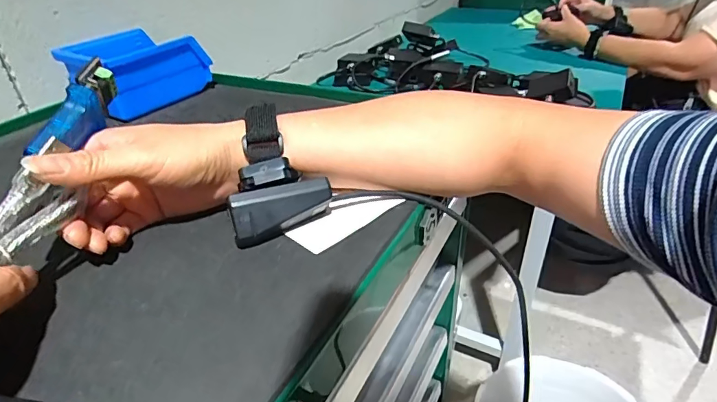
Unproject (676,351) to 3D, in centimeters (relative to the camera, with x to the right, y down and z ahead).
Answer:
(88.7, 42.2, 125.8)

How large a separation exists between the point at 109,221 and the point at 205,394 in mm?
164

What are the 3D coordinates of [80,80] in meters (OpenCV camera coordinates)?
(-0.182, -0.079, 0.287)

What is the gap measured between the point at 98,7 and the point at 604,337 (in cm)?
142.2

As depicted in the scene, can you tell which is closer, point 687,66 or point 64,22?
point 64,22

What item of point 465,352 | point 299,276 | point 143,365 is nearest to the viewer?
point 143,365

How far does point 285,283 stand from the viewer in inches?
10.43

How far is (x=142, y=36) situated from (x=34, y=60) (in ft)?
0.432

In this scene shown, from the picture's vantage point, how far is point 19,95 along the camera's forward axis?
50.7 cm

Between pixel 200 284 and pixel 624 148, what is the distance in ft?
0.880

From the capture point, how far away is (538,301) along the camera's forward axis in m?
1.398

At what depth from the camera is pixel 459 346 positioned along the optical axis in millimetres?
1235

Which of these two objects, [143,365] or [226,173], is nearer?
[143,365]

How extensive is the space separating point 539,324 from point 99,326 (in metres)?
1.311

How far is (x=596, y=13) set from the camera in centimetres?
112.7

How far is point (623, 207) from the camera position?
266 mm

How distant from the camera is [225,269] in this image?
28.0 centimetres

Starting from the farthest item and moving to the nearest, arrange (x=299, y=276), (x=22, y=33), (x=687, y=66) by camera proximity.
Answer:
(x=687, y=66), (x=22, y=33), (x=299, y=276)

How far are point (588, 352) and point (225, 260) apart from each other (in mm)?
1271

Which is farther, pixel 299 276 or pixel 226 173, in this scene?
pixel 226 173

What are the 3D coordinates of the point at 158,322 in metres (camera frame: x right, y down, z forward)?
(-0.111, 0.067, 0.241)

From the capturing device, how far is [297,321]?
0.240 m

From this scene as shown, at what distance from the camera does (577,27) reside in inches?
43.57
